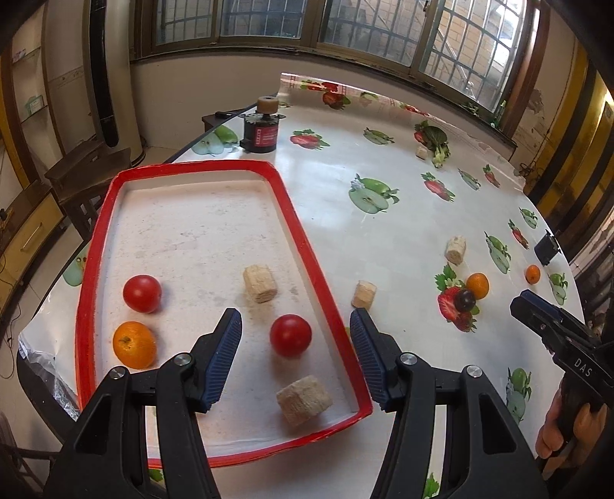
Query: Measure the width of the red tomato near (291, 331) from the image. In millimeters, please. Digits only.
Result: 30
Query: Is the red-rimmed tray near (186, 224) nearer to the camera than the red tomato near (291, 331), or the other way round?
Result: red tomato
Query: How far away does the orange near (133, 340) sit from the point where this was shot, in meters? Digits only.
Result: 0.127
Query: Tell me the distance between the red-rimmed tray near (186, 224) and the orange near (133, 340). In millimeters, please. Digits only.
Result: 141
